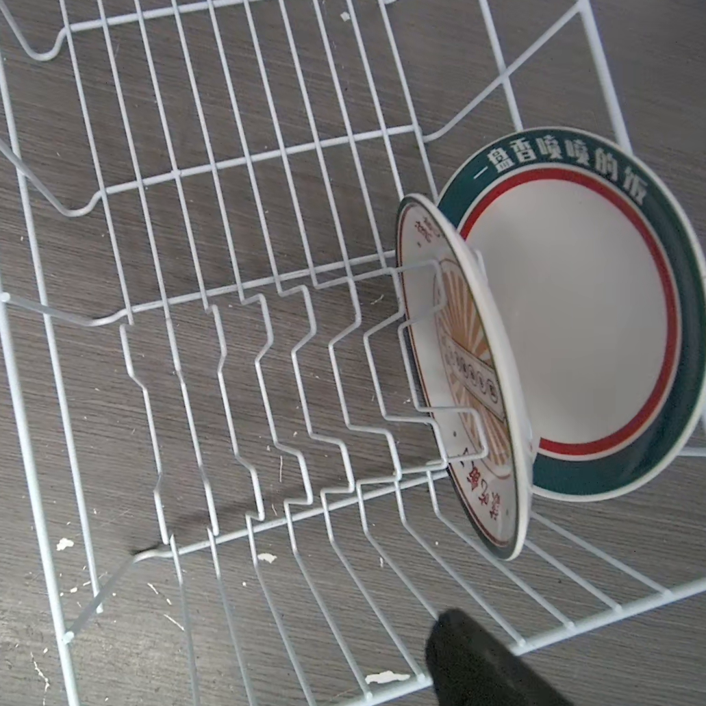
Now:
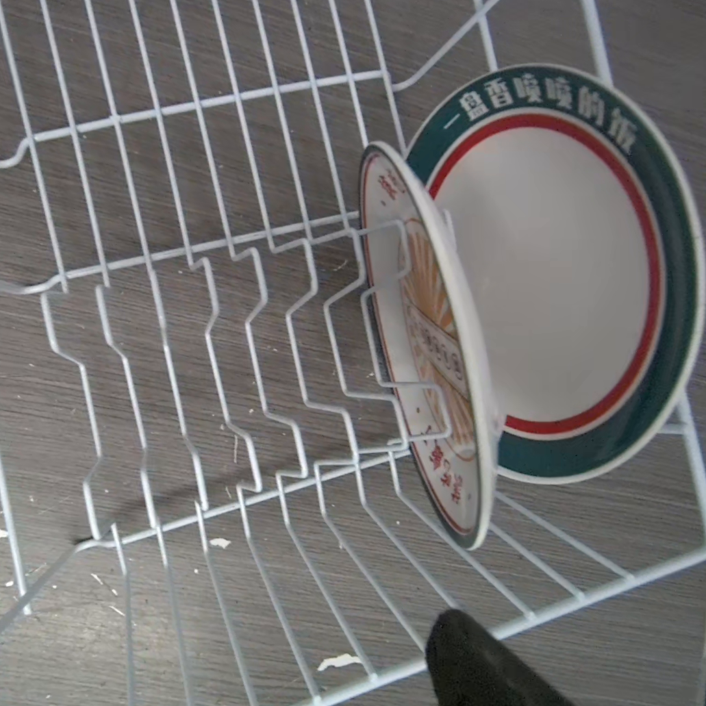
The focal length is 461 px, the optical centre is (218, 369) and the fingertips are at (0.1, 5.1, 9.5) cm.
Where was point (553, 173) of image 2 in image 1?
[575, 220]
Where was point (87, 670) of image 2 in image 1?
[143, 675]
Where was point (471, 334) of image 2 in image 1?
[506, 361]
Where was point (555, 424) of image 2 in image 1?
[585, 445]
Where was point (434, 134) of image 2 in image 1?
[464, 183]
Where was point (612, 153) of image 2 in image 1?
[627, 203]
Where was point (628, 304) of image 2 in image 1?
[649, 336]
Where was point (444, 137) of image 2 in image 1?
[473, 186]
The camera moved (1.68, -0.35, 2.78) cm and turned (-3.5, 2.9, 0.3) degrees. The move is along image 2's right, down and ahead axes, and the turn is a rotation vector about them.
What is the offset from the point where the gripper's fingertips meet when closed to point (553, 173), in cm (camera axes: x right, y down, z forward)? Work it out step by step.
Same point in image 1: (575, 220)
Lens distortion: small, but non-square pixels can throw off triangulation
Estimated depth ≈ 19.2 cm
Right of the camera ≈ 14.0 cm
Down from the camera ≈ -7.6 cm
From the fingertips = (right, down, depth) - fingertips = (14.0, -7.6, 19.2) - (0.1, 5.1, 9.5) = (13.9, -12.7, 9.7) cm
Would the fingertips close on that exact spot? no
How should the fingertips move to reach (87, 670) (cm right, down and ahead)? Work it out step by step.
Same point in image 1: (143, 675)
Lens distortion: small
Without the rotation = (143, 675) rotated by (3.5, -2.9, -0.3) degrees = (124, 639)
Shift in x = 124 - 87 = 37 px
Pixels from centre = 124 - 218 = -94 px
Depth = (focal length · move right - pixels from centre · move ahead) / shift = (461 · 1.68 - (-94) · 2.78) / 37 = (774.48 - (-261.32)) / 37 = 1035.8 / 37 = 28.0 cm
Right of the camera ≈ -7.9 cm
Down from the camera ≈ 17.0 cm
From the fingertips = (right, down, depth) - fingertips = (-7.9, 17.0, 28.0) - (0.1, 5.1, 9.5) = (-8.0, 11.9, 18.5) cm
Would the fingertips close on that exact spot? no
